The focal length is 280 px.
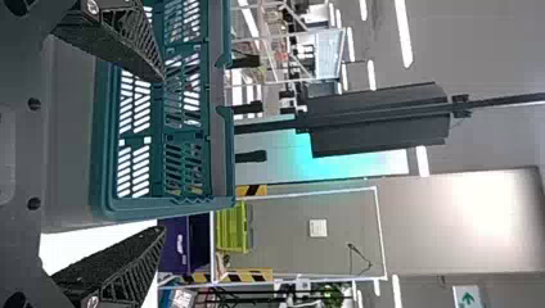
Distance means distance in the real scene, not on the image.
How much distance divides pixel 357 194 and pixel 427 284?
223.8 centimetres

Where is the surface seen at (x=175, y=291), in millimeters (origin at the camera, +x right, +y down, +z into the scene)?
(-745, 1027, 2040)

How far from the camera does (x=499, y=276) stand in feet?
7.485

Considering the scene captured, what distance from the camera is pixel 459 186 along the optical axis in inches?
76.44

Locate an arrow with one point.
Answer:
(467, 297)

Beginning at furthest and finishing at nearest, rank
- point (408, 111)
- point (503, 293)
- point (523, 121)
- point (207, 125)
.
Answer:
point (503, 293), point (523, 121), point (408, 111), point (207, 125)

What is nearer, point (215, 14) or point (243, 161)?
point (215, 14)

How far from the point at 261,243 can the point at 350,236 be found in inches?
25.92

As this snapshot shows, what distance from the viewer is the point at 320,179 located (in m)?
2.126

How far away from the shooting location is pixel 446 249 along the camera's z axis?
1890 millimetres

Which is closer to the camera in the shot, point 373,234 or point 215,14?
point 215,14

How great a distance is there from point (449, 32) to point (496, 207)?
1955 millimetres

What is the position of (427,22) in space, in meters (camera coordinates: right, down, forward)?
(1.827, -1.584, 3.355)

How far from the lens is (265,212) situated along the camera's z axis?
2139mm

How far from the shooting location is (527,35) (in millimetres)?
1928

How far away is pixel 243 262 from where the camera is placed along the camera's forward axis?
6.968 ft

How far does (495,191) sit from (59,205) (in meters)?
2.391

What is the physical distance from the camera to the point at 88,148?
0.196 metres
